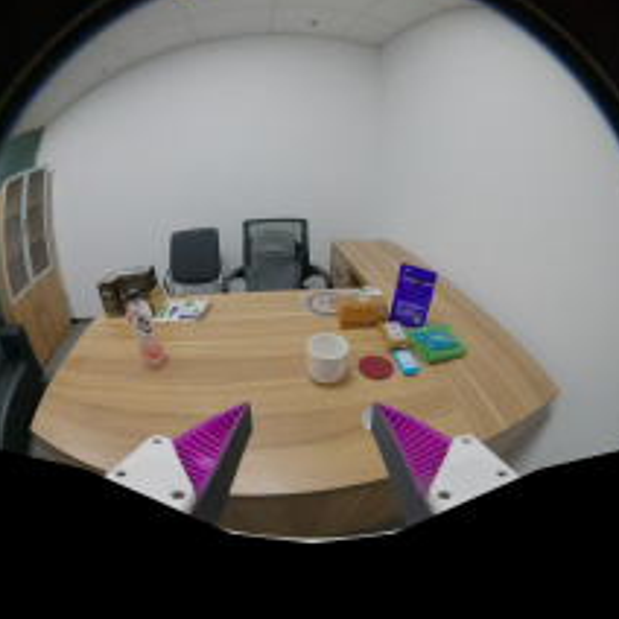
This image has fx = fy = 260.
### i need the depth for point [246, 480]
Answer in cm. Digits only.
35.2

### How far does the camera sit from point [290, 375]? Answer in cm. Digits only.
59.0

### need distance point [366, 273] to point [226, 226]
Answer in cm. Digits only.
124.2

### Depth estimate for point [418, 115], please. Answer in cm. Digits only.
112.4

### Kindly provide the distance between point [246, 480] and point [167, 121]. Answer in cm. Digits only.
223.9

### What's the camera depth reading for point [144, 138]? Answer in cm. Digits only.
132.7

